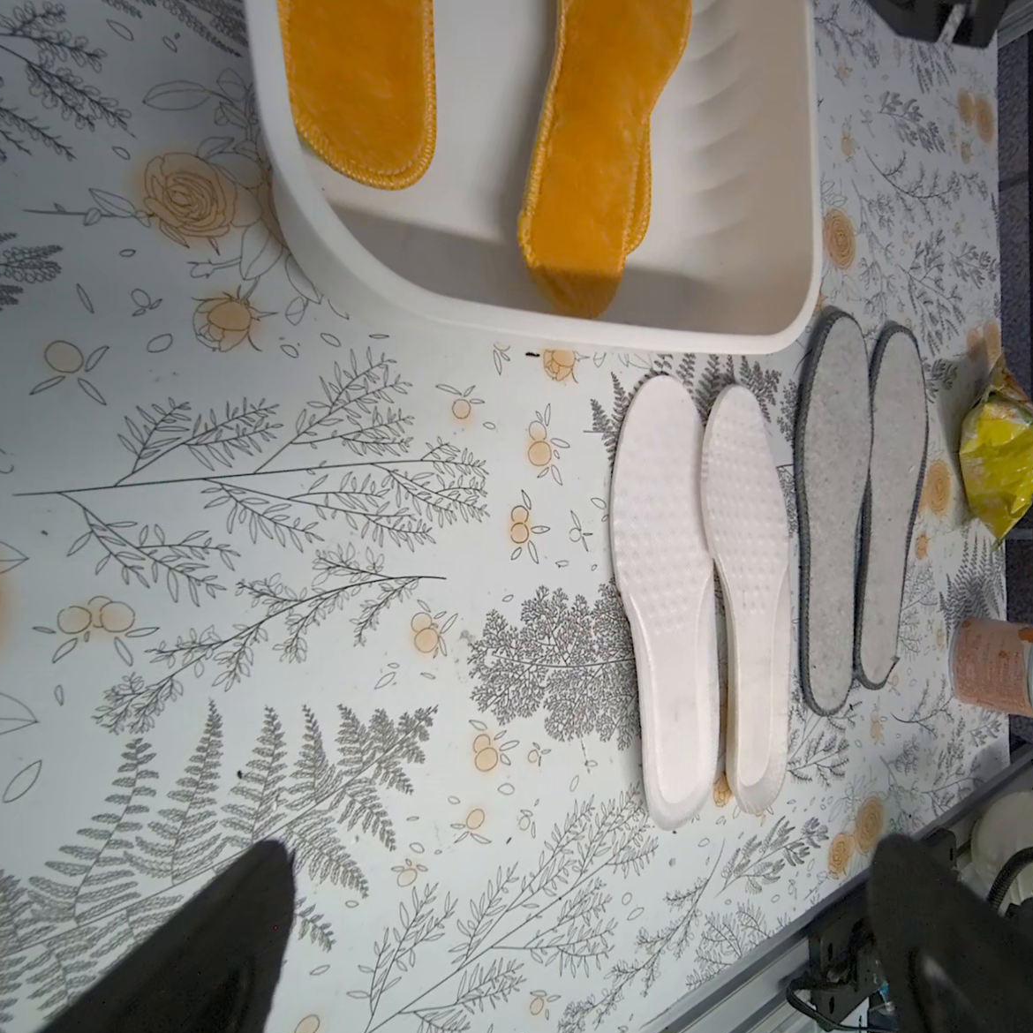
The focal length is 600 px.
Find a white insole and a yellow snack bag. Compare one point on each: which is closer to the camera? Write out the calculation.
White insole: pixel (662, 564), depth ~ 31.8 cm
Yellow snack bag: pixel (998, 432), depth ~ 48.6 cm
Compare the depths: 31.8 < 48.6
Answer: white insole
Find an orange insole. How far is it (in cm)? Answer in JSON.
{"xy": [621, 46], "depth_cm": 28.4}
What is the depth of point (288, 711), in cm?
22.0
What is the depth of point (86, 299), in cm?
18.7
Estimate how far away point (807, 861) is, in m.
0.405
